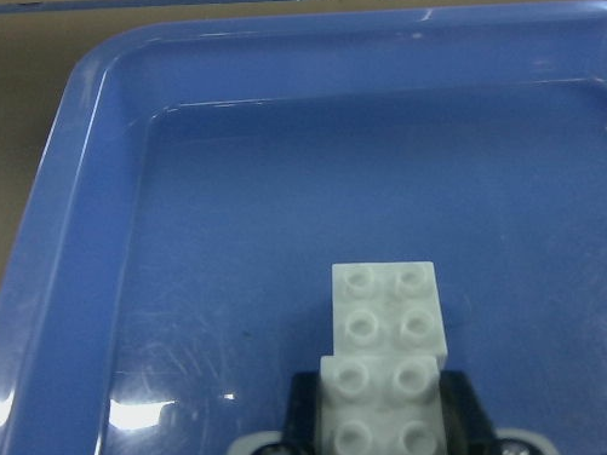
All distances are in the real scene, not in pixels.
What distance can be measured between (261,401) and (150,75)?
0.151 m

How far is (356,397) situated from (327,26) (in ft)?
0.546

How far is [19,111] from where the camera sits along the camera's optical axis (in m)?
0.266

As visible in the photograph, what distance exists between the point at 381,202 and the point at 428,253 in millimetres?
29

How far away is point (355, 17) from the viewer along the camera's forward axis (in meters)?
0.247

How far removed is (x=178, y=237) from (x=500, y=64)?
16.6 cm

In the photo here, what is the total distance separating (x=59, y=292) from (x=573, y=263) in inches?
6.73

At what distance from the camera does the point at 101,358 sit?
0.182 meters

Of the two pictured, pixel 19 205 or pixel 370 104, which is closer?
pixel 19 205

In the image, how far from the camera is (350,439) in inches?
5.41

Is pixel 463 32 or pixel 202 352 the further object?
pixel 463 32

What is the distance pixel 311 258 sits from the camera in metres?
0.204

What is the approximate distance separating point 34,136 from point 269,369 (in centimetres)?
15.8

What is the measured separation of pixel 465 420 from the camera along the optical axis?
12.8 centimetres

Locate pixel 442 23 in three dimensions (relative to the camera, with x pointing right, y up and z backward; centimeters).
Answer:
(6.2, 9.1, -24.3)

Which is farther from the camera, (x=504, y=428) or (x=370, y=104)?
(x=370, y=104)

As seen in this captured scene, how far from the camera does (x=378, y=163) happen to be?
0.232 metres

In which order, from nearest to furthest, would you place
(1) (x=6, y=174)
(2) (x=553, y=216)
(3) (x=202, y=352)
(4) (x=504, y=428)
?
(4) (x=504, y=428) → (3) (x=202, y=352) → (2) (x=553, y=216) → (1) (x=6, y=174)

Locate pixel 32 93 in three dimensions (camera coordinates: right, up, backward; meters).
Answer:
(-0.130, 0.064, -0.274)

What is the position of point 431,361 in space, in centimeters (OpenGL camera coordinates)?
(3.4, -3.5, -14.8)

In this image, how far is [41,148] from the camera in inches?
9.84

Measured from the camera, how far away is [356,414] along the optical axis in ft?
0.465

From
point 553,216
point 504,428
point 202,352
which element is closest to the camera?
point 504,428
